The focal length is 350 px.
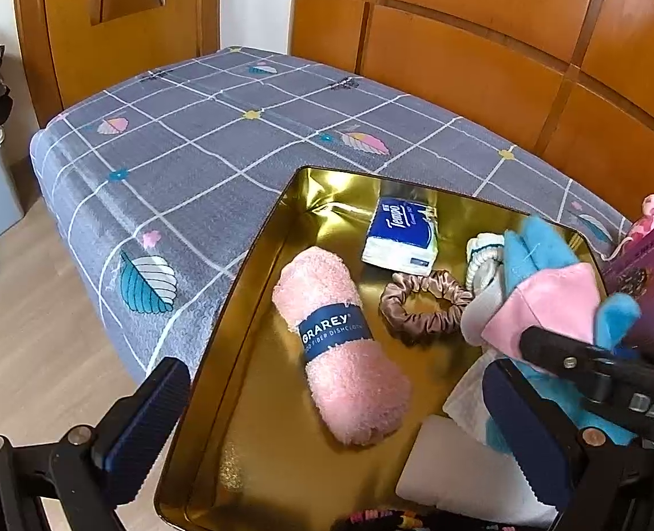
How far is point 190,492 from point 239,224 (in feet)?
0.747

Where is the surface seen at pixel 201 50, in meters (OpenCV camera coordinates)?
(-0.687, -1.154, 1.547)

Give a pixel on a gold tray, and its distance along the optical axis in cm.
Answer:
[248, 315], 23.8 cm

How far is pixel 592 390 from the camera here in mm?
96

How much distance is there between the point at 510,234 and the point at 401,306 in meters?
0.097

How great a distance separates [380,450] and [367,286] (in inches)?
5.10

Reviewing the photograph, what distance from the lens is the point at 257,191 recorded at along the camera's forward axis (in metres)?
0.349

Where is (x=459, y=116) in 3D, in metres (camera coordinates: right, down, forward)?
(0.226, -0.255, 0.534)

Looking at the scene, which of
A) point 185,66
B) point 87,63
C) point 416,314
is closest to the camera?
point 416,314

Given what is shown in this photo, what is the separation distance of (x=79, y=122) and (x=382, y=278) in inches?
21.45

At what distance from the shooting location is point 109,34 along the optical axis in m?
1.112

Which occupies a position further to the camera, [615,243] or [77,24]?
[77,24]

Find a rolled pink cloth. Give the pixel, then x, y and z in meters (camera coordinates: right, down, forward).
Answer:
(339, 344), at (0.007, 0.045, 0.198)

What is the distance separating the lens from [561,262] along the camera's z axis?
0.173 meters

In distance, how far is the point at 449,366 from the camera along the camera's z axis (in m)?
0.236

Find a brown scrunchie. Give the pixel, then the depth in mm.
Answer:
(425, 304), 262 mm

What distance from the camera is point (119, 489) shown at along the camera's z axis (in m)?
0.058

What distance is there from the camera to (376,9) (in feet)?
1.761

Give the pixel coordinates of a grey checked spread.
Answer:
(202, 132)

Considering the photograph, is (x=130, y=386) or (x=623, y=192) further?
(x=130, y=386)

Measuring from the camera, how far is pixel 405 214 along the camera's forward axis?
27.8 centimetres
